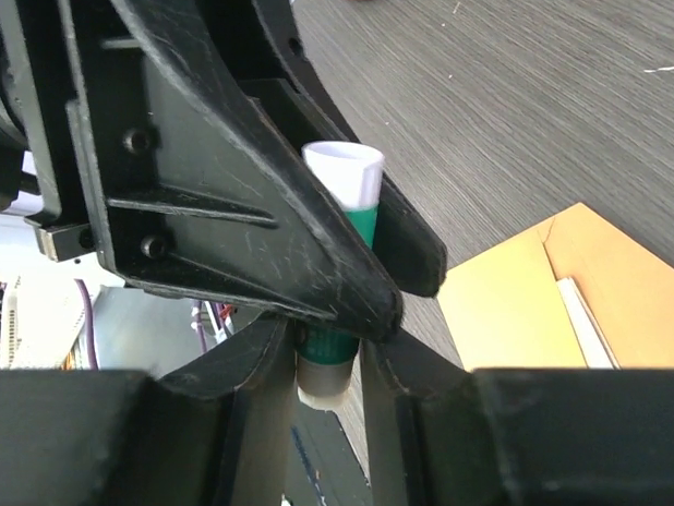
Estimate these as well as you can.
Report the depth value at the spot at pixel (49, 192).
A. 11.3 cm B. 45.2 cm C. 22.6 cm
A.
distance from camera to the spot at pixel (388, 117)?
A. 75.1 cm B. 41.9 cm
B.
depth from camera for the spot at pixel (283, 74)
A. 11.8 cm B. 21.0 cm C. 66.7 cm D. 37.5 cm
A.
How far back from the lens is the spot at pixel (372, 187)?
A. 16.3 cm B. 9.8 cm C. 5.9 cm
B.
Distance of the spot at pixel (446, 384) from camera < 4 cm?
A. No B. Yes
A.
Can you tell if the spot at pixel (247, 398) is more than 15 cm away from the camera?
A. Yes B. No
B.
